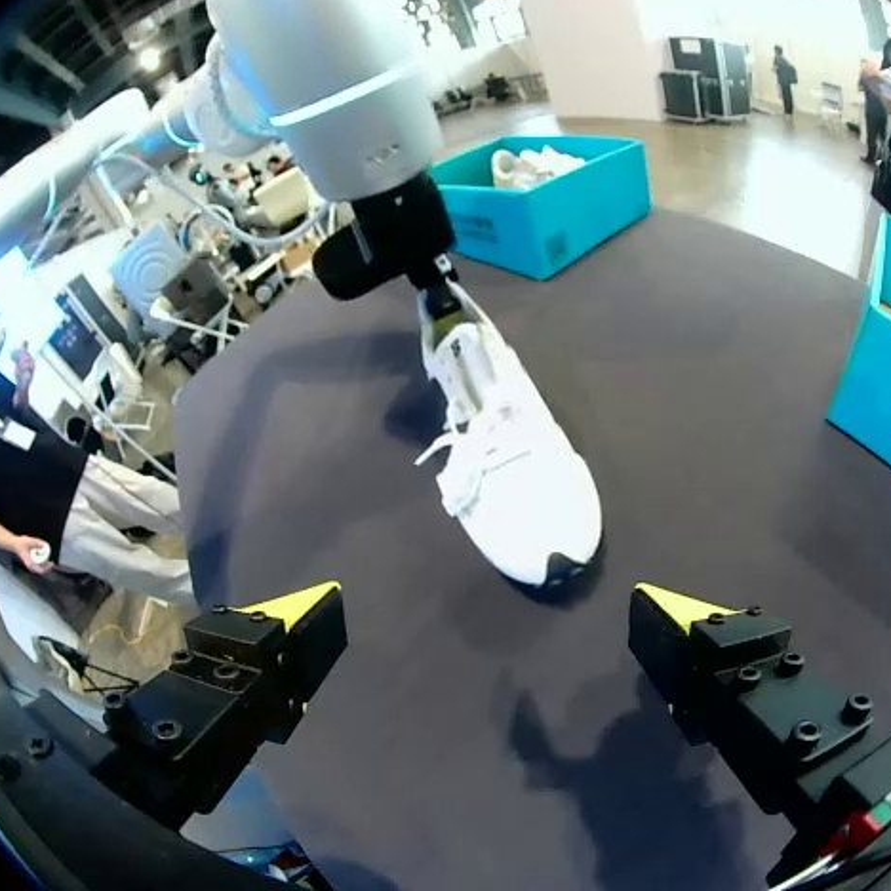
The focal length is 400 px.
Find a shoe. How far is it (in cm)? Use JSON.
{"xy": [514, 482], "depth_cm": 26.7}
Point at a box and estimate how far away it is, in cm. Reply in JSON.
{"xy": [532, 233], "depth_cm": 47.7}
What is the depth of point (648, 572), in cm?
28.2
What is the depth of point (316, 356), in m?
0.600
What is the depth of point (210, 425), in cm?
60.2
